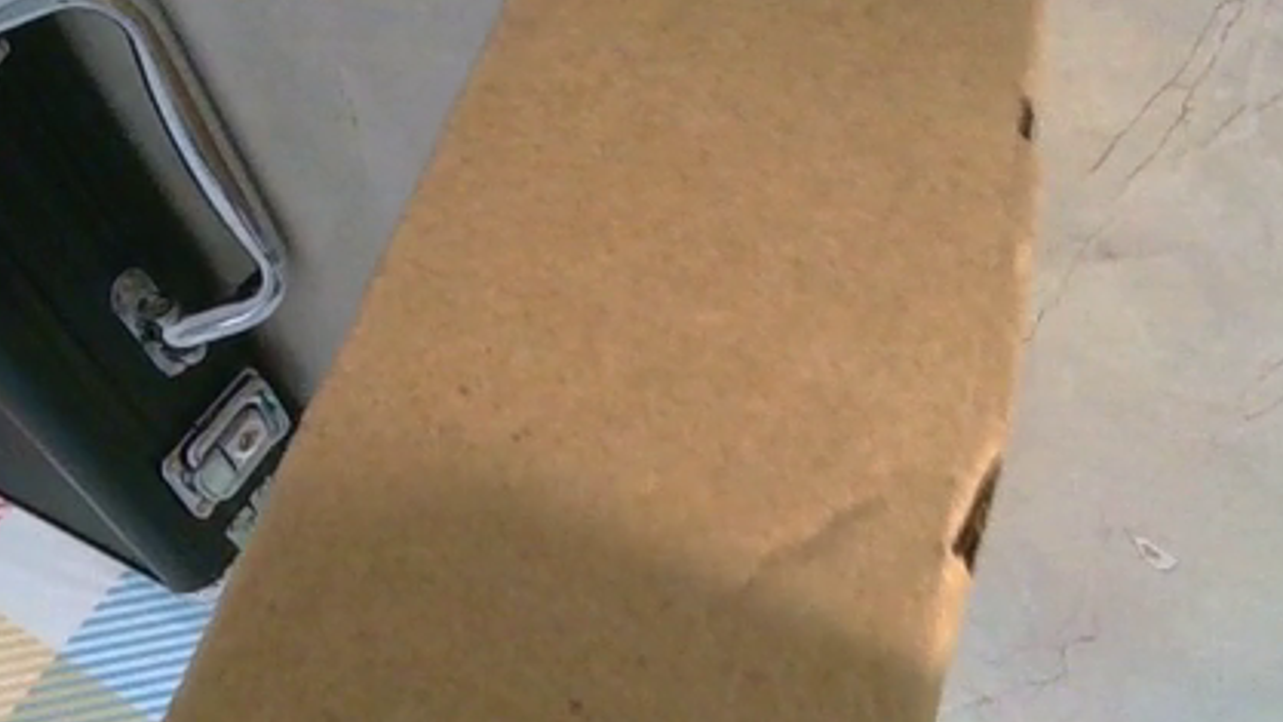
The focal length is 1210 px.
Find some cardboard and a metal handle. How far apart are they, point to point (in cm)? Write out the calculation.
Cardboard: at (670, 342), depth ~ 8.7 cm
Metal handle: at (182, 115), depth ~ 25.7 cm
Gap in the image plane ~ 9.6 cm
Depth gap = 25.7 - 8.7 = 17.0 cm
Distance = sqrt(gap in the image plane**2 + depth gap**2) = sqrt(9.6**2 + 17.0**2) = 19.5 cm
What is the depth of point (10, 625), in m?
0.746
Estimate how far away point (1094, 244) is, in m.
0.165
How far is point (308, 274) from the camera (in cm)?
30.5
